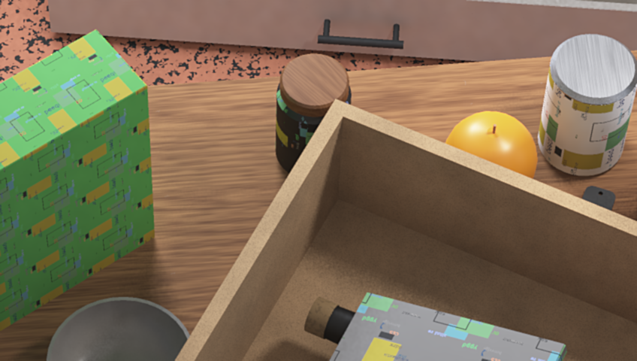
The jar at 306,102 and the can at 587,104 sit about 0.8 feet from each other.
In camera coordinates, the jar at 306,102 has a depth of 6.6 feet.
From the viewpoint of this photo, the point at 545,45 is 10.2 feet away.
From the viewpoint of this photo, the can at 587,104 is 6.6 feet away.
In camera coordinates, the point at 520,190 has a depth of 6.4 feet.
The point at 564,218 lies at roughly 6.4 feet from the camera.
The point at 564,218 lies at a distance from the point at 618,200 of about 0.5 feet.
